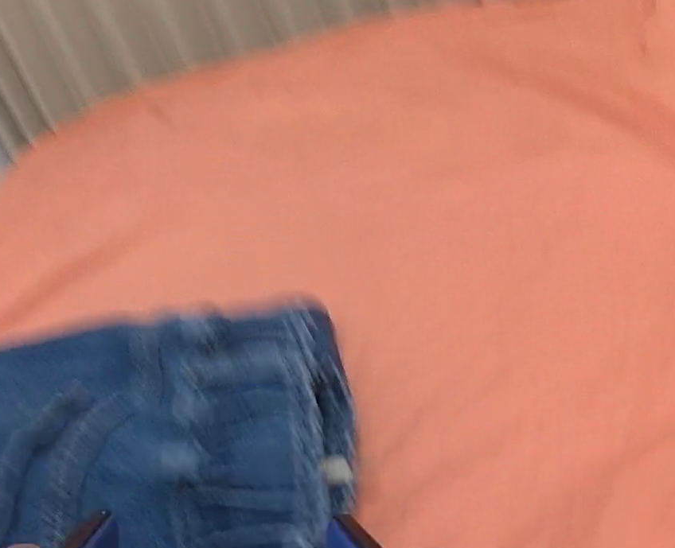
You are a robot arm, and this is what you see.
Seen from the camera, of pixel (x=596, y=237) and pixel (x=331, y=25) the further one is pixel (x=331, y=25).
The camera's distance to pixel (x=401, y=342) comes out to 36 cm.
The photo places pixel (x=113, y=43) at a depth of 126 cm.
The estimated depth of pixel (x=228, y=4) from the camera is 125 cm.
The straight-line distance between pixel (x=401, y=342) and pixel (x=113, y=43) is 122 cm.
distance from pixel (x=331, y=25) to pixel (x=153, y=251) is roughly 98 cm
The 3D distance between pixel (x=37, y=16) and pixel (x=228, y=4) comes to 46 cm.
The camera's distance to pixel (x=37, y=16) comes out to 120 cm.
